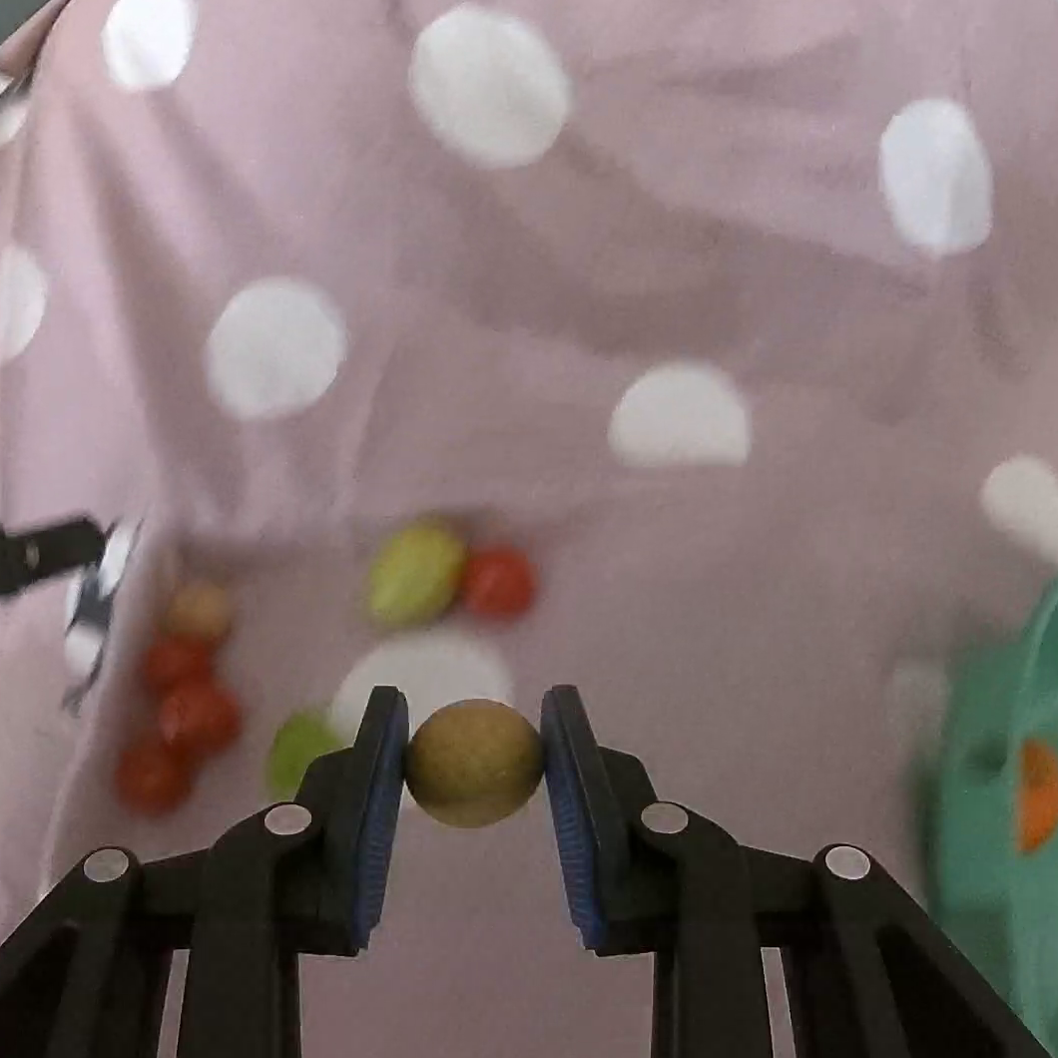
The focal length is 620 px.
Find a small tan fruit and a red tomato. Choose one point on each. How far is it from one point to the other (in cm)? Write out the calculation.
Small tan fruit: pixel (198, 610), depth ≈ 24.4 cm
Red tomato: pixel (497, 583), depth ≈ 22.9 cm
Offset across the image ≈ 12.7 cm
Depth offset = 24.4 − 22.9 = 1.5 cm
Straight-line distance = √(offset across the image² + depth offset²) = √(12.7² + 1.5²) = 12.8 cm
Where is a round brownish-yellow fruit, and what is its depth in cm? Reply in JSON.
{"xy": [475, 762], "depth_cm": 10.2}
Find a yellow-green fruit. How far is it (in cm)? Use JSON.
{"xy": [417, 574], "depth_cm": 22.9}
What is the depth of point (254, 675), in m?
0.24
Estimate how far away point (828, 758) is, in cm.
16.1
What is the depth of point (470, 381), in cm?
28.1
